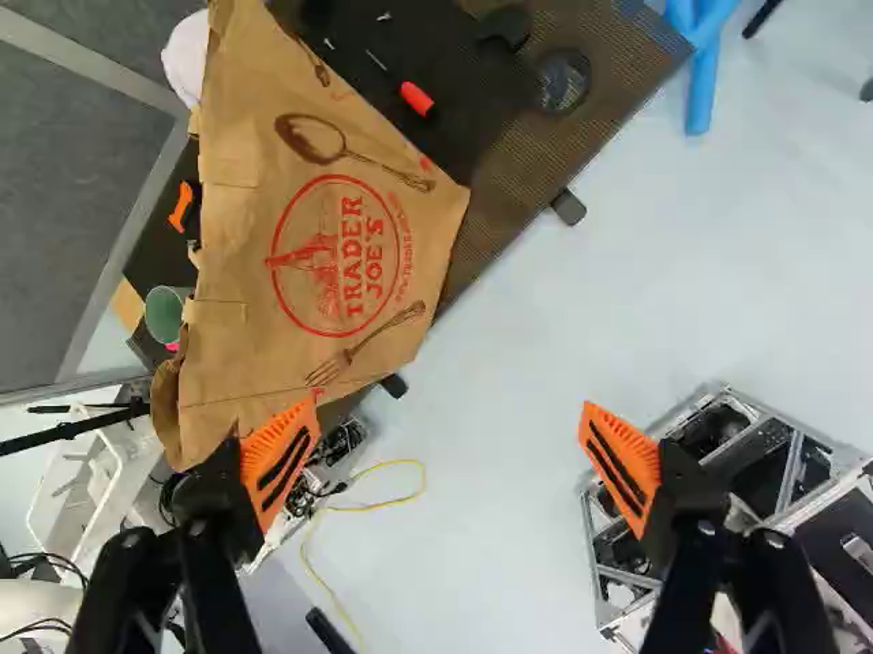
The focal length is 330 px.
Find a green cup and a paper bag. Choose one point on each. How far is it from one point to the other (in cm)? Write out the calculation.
Green cup: at (165, 300), depth ≈ 51.6 cm
Paper bag: at (329, 218), depth ≈ 36.0 cm
Gap in the image plane ≈ 32.8 cm
Depth gap = 51.6 − 36.0 = 15.6 cm
Total distance = √(gap in the image plane² + depth gap²) = √(32.8² + 15.6²) = 36.3 cm
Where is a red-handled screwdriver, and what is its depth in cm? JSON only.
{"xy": [413, 96], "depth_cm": 49.3}
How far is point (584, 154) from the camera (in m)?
0.457
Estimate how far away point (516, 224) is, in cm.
49.4
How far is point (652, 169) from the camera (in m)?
0.974
